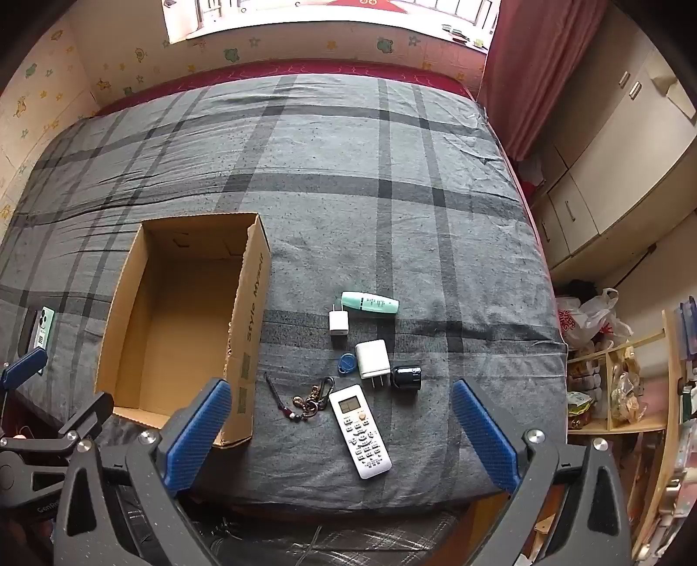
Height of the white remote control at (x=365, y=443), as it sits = 1.7 cm
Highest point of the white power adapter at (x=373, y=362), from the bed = 1.6 cm
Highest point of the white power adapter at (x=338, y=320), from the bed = 1.7 cm
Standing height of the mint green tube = 1.7 cm
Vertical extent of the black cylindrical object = 3.0 cm
